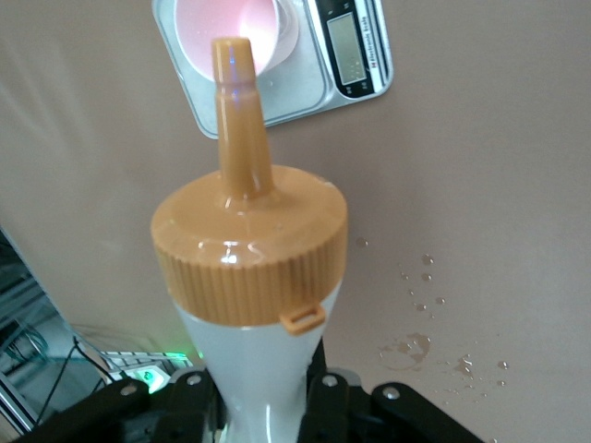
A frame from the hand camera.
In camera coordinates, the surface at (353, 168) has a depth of thirty-eight centimetres.
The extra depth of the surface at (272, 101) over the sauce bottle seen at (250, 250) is twenty-six centimetres.
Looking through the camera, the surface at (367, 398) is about eleven centimetres away.
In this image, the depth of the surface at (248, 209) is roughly nine centimetres.
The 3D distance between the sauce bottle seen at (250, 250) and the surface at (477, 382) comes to forty-nine centimetres.
